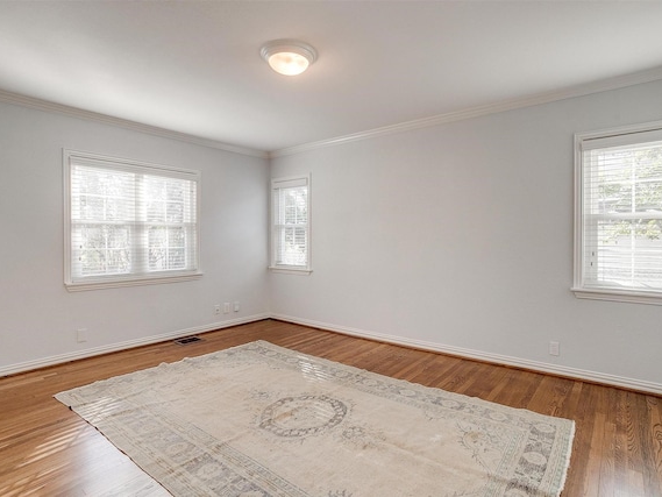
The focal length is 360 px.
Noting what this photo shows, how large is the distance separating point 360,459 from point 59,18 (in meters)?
3.22

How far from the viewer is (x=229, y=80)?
312cm

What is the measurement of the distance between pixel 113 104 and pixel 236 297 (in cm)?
292

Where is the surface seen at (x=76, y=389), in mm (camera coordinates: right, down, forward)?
(-2146, 1189, 3090)

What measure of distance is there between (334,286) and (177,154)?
272 cm

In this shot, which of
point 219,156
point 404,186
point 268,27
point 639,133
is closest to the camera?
point 268,27

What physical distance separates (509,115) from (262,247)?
390 cm

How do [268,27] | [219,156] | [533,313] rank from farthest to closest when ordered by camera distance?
[219,156] > [533,313] > [268,27]

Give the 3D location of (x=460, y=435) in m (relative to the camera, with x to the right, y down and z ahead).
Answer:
(0.84, 1.22, 2.29)

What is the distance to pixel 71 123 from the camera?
385cm

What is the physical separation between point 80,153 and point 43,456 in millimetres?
2988

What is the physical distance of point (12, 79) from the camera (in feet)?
10.3

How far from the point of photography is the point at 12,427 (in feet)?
8.22

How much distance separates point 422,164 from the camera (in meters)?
4.16

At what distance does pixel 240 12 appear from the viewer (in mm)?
2175

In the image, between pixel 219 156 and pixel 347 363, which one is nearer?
pixel 347 363

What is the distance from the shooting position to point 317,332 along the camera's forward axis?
5.00m

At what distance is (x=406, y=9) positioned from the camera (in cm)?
212

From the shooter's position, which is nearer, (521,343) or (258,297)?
(521,343)

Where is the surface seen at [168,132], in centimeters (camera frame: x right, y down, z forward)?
(-205, -147, 459)

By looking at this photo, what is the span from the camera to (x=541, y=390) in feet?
9.80

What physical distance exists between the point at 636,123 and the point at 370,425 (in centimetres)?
324

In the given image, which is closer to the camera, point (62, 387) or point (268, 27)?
point (268, 27)
